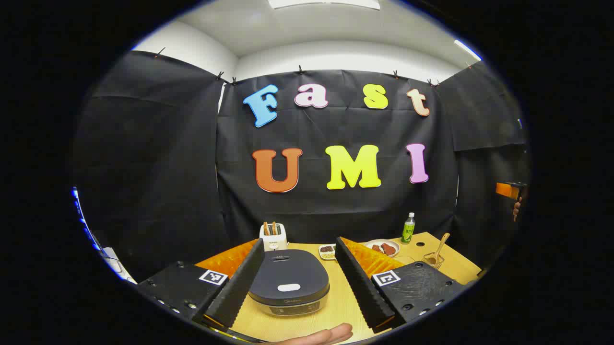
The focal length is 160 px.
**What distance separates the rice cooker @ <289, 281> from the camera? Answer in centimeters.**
Looks like 27.4 centimeters.

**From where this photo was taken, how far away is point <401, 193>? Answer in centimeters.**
84.2 centimeters, roughly.

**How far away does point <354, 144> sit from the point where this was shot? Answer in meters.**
Its depth is about 0.899 meters.

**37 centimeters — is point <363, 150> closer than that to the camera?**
no

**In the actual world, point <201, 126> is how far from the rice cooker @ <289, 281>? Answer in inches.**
Somewhere around 40.0 inches.

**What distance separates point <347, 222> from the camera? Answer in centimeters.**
It's 88.5 centimeters away.

